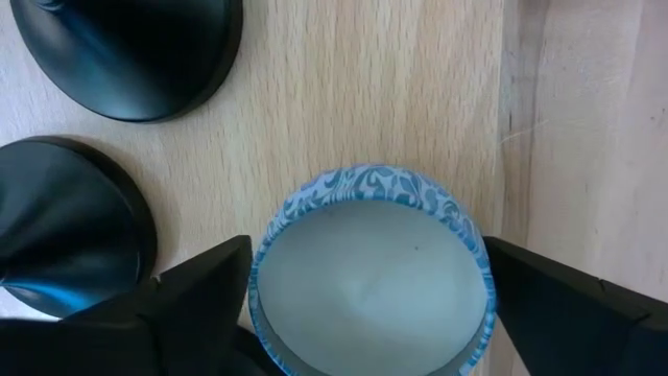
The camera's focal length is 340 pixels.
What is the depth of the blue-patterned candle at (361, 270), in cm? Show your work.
True size ≈ 5.8 cm
Edge pixels: (252, 270), (490, 270)
Apparent size = 490 − 252 = 238 px
Depth = focal length × true size / apparent size = 340 × 5.8 / 238 = 8.3 cm
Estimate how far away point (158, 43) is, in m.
0.088
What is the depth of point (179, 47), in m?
0.090
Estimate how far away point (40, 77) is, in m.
0.107
